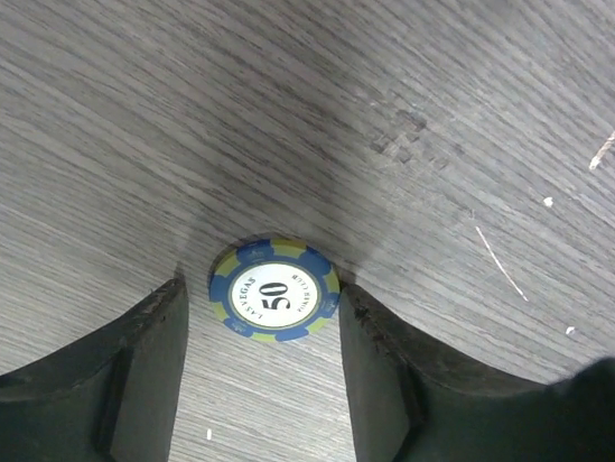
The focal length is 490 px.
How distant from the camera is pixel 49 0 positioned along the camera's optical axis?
0.099m

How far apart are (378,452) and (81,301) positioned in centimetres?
10.4

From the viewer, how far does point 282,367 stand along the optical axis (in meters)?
0.172

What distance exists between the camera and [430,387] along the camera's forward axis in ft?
0.221

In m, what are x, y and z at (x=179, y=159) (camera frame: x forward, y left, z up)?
(0.123, 0.033, 0.018)

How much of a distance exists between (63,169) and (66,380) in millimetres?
72

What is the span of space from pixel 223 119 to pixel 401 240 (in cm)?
6.1

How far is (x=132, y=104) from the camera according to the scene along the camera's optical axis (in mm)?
114

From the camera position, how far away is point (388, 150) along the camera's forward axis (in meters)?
0.125

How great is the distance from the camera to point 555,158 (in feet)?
0.426

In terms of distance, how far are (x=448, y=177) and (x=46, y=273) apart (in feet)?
0.395

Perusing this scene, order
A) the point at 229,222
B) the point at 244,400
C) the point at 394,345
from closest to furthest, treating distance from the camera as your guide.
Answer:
the point at 394,345 → the point at 229,222 → the point at 244,400

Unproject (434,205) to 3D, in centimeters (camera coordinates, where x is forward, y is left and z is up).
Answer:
(13.6, -3.4, 0.7)

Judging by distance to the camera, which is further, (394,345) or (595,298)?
(595,298)

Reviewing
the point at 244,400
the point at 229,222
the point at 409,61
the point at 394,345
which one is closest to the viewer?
the point at 394,345

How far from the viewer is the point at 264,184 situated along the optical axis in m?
0.129

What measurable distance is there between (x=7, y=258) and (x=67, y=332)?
0.033m

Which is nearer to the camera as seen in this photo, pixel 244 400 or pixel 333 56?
pixel 333 56

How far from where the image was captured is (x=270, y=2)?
103 mm

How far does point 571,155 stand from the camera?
13.0 cm

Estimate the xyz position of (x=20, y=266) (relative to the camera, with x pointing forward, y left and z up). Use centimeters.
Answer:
(13.9, 8.7, -1.1)

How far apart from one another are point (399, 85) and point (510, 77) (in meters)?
0.026

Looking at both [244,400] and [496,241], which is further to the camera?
[244,400]
